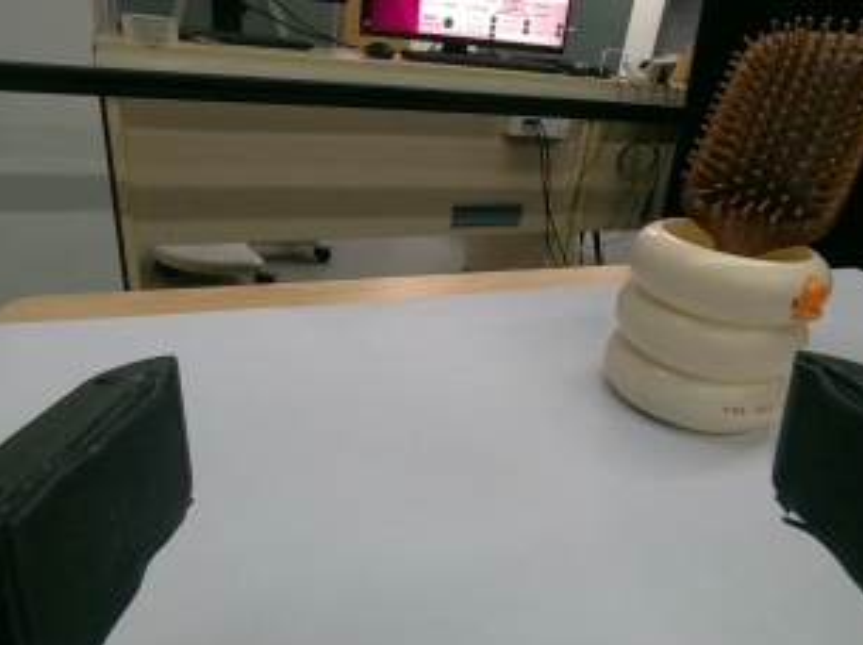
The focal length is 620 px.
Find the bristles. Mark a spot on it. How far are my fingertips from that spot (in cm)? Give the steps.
Where the fingertips would meet: at (469, 380), depth ≈ 11.4 cm
Bristles: at (790, 134), depth ≈ 32.6 cm
Forward = object depth − fingertip depth = 32.6 − 11.4 = 21.2 cm
Right of the fingertips ≈ 19.0 cm
Down from the fingertips ≈ -11.7 cm
Straight-line distance = √(forward² + right² + down²) = √(21.2² + 19.0² + (-11.7)²) = 30.8 cm
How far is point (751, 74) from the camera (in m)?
0.344
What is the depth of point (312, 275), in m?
2.108
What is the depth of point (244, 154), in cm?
136.4
